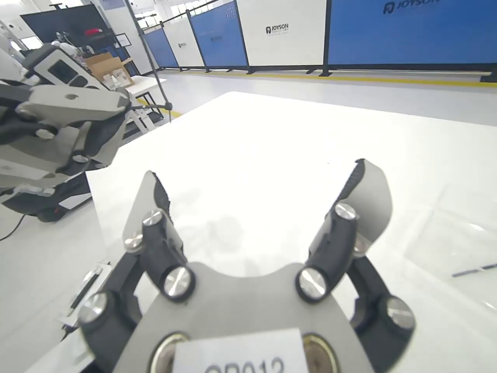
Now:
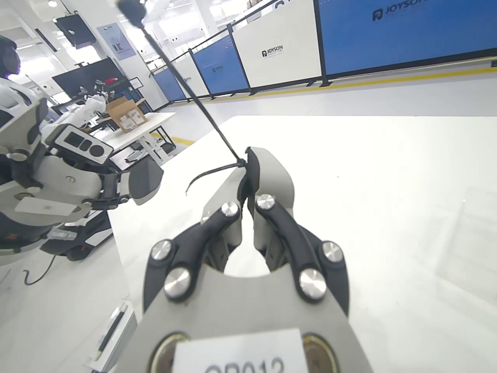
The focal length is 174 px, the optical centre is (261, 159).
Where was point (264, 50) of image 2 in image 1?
[268, 26]
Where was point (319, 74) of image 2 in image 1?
[321, 62]
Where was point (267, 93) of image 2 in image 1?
[265, 74]
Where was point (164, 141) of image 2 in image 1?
[151, 110]
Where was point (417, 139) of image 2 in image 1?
[407, 137]
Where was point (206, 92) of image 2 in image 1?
[201, 63]
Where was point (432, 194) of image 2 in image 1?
[412, 187]
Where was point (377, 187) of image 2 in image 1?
hidden
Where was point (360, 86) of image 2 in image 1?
[359, 81]
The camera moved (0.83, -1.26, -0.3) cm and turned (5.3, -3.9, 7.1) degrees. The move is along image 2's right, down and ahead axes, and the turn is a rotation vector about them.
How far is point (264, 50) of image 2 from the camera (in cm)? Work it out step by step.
In image 1: (268, 26)
Lens distortion: small
Corrected for the turn = (268, 26) rotated by (-5.3, 3.9, -7.1) degrees = (265, 49)
Disparity in x = 265 - 264 = 1 px, too small to triangulate
Estimated depth: about 269.9 cm
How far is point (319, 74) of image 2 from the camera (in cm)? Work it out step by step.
In image 1: (321, 62)
Lens distortion: small
Corrected for the turn = (321, 62) rotated by (-5.3, 3.9, -7.1) degrees = (320, 73)
Disparity in x = 320 - 319 = 1 px, too small to triangulate
Estimated depth: about 249.0 cm
